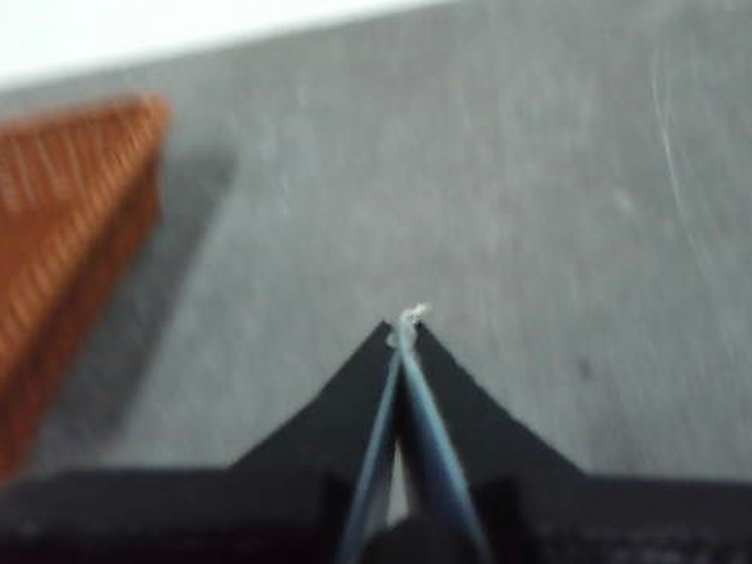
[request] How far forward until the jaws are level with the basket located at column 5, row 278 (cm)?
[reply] Roughly 27.0 centimeters
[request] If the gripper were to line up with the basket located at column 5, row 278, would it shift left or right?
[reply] Left
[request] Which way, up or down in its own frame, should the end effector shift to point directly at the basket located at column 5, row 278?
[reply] Down
